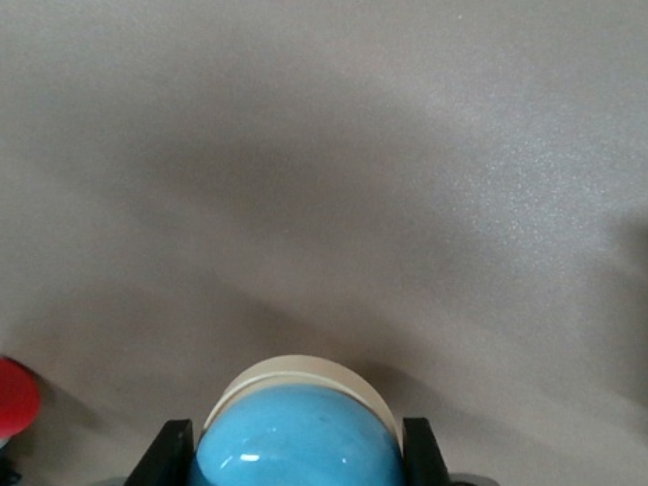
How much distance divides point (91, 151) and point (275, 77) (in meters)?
0.07

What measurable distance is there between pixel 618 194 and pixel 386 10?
91mm

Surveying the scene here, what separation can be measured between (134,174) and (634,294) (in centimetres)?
16.7

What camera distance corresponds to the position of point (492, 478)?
182mm

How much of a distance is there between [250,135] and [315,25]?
4.0 centimetres

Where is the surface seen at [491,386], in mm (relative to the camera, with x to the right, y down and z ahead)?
(56, 48, 178)

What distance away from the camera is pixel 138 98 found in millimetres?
176

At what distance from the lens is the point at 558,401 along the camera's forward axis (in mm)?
176

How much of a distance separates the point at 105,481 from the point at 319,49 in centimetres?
17.1

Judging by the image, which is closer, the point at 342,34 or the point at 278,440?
the point at 278,440

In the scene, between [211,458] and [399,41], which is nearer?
[211,458]

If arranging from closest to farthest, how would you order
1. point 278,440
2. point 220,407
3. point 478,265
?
point 278,440, point 220,407, point 478,265

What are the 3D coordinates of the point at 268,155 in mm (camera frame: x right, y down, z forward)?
(-18, -28, 175)

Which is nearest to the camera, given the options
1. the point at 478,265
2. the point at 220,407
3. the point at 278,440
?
the point at 278,440

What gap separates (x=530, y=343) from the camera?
17.5cm

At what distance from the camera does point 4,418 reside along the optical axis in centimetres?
17.4

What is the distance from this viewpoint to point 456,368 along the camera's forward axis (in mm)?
178

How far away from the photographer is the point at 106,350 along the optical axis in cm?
19.0

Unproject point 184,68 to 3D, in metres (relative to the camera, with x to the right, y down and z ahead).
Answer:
(-0.045, -0.056, 0.174)

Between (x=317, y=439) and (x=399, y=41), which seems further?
(x=399, y=41)

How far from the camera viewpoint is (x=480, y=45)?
16.3 cm

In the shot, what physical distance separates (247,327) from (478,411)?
8.3 cm

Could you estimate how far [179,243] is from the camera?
0.18m
